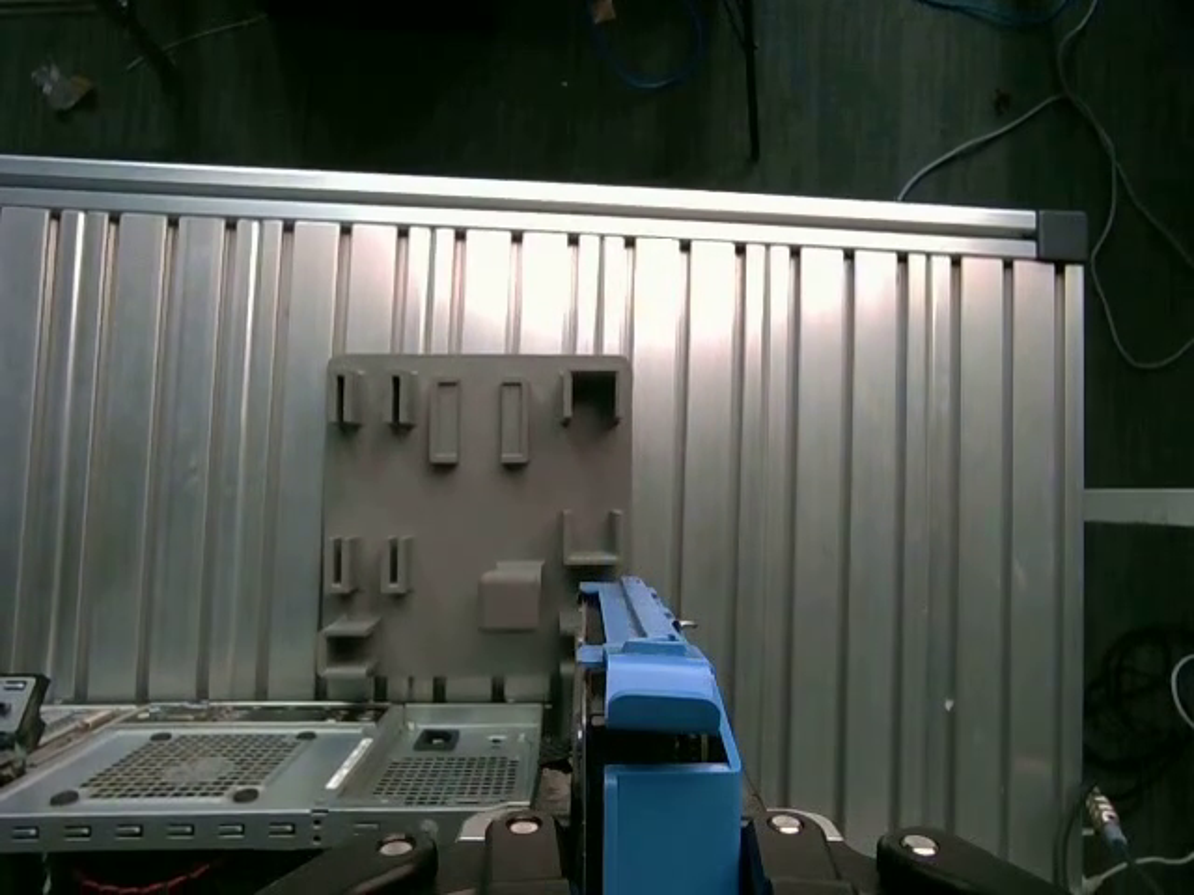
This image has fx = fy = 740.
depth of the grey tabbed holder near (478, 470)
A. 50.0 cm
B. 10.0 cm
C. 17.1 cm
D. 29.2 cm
A
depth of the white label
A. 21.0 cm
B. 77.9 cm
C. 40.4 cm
C
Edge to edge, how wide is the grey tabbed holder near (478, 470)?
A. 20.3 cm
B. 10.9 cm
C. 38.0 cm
A
